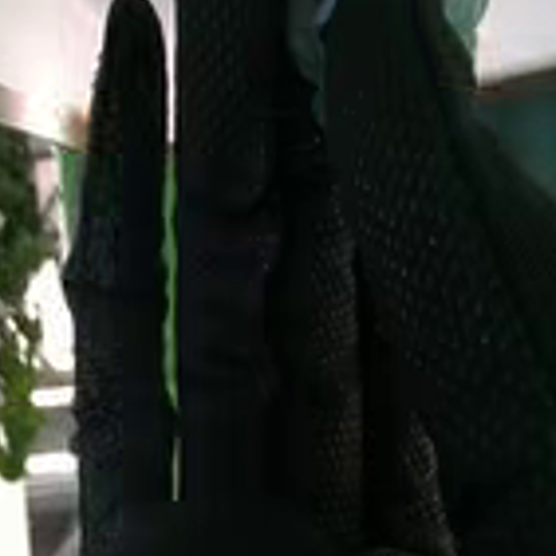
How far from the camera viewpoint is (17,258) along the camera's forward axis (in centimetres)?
247.9

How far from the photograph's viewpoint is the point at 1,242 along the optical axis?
2.384 meters

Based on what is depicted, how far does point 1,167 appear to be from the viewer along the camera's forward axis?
2.450 metres

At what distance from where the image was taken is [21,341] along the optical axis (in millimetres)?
2480
